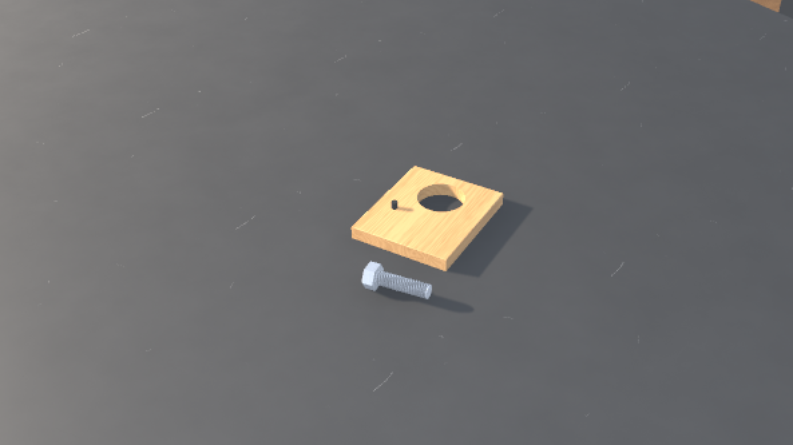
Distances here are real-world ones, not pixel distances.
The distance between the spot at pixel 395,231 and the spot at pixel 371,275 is 6 centimetres.
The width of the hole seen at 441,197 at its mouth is 4 centimetres.
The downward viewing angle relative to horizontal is 37 degrees.
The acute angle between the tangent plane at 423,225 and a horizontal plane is 0 degrees.
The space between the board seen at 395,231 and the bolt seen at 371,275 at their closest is 3 centimetres.
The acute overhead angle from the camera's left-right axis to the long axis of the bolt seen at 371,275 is 24 degrees.
